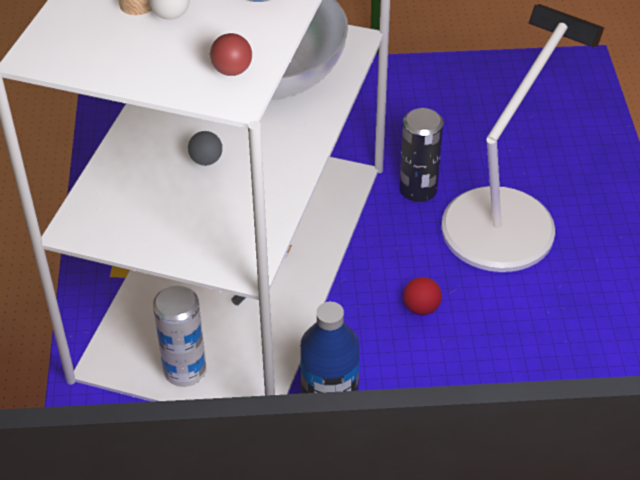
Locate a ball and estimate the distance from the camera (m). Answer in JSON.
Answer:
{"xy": [422, 296], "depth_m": 1.580}

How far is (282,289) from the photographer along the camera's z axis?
1.637 m

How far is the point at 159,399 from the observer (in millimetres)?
1519

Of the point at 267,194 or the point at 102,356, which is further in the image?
the point at 102,356

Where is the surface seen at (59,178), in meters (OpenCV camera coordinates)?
(-0.568, -0.134, 2.751)

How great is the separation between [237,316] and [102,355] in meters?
0.176

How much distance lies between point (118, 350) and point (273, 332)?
0.638ft

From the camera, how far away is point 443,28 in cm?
310.6

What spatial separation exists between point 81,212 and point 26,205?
0.307 ft

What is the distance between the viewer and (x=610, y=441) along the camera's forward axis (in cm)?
113.2

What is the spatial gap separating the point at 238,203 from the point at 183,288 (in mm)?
130

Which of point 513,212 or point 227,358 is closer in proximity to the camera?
point 227,358

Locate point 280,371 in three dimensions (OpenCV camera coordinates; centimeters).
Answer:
(-4.8, 16.1, 154.7)

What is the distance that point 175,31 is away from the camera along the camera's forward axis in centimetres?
123.1

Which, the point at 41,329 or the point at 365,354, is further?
the point at 41,329

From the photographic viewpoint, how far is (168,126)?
149.5 centimetres

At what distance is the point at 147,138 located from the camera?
4.859 ft

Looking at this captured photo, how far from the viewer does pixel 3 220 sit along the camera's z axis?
266.5 cm
